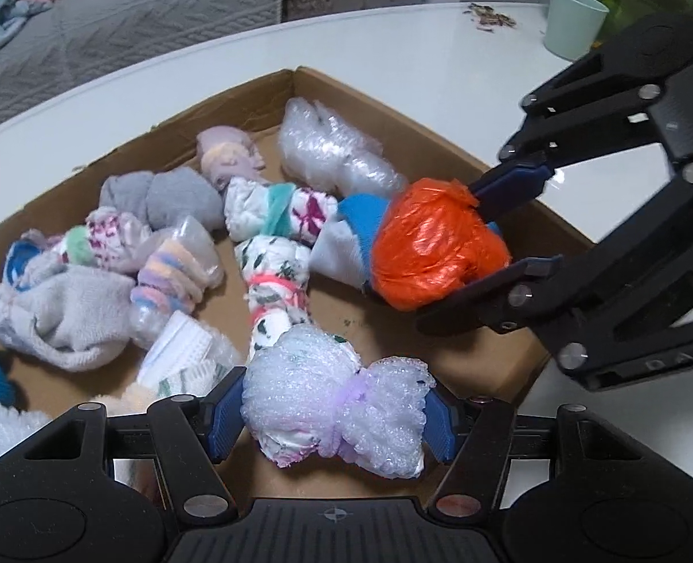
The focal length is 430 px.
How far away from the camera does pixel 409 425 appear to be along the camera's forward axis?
11.6cm

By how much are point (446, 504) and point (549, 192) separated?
250 millimetres

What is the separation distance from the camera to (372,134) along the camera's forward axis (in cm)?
23.1

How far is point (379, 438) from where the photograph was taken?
0.114m

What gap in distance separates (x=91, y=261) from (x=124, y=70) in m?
0.278

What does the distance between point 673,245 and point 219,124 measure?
237 millimetres

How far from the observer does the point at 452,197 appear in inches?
5.73

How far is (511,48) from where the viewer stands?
1.315ft

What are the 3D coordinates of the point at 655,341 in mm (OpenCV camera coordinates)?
(66, 13, 73)

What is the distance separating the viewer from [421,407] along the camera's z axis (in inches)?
4.70

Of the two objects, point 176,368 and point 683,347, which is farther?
point 176,368

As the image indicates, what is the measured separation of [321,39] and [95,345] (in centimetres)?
35.5

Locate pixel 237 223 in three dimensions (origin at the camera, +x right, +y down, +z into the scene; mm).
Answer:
(-50, -26, 191)

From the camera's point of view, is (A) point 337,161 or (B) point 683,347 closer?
(B) point 683,347

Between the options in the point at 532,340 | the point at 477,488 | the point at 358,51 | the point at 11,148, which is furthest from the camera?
the point at 358,51

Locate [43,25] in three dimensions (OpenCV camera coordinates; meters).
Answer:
(-0.673, -0.576, 0.647)

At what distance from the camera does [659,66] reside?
9.7cm

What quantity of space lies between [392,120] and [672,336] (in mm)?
182

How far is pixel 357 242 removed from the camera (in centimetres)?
17.6

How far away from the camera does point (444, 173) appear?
0.211 meters

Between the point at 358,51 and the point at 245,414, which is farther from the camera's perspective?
the point at 358,51

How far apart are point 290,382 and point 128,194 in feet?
0.431

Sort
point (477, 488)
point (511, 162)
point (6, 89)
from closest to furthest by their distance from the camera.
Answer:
point (477, 488)
point (511, 162)
point (6, 89)
